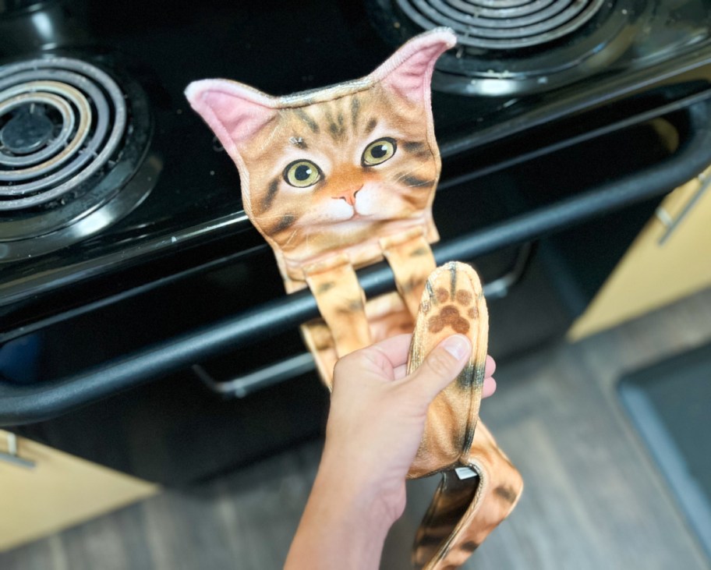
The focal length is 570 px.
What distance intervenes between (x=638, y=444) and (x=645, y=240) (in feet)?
1.59

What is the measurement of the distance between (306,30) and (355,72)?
7 centimetres

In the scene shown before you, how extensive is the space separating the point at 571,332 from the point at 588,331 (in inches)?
2.0

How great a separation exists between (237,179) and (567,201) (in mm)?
267

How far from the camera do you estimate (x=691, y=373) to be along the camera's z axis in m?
1.05

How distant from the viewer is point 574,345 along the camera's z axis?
3.61 feet

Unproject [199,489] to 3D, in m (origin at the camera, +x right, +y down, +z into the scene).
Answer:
(-0.28, 0.37, 1.02)

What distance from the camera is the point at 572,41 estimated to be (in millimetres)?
474

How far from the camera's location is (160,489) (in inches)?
39.4

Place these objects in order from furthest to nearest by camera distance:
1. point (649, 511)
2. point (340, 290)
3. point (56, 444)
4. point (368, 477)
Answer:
point (649, 511), point (56, 444), point (340, 290), point (368, 477)

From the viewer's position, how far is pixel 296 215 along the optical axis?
0.38 m

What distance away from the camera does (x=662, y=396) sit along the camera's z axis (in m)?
1.04

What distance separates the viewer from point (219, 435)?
0.73 metres

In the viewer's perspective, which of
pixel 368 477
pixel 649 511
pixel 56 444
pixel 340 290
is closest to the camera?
pixel 368 477

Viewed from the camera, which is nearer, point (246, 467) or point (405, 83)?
point (405, 83)

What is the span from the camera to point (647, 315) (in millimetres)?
1124

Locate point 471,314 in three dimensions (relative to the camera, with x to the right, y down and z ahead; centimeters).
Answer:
(7, 2, 36)

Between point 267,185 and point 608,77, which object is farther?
point 608,77

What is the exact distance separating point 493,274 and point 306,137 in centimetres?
36

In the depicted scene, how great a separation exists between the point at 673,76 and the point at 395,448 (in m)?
0.36

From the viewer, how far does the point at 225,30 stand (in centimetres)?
52

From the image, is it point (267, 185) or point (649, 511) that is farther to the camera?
point (649, 511)

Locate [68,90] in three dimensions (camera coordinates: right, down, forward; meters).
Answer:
(-0.24, -0.16, 0.47)
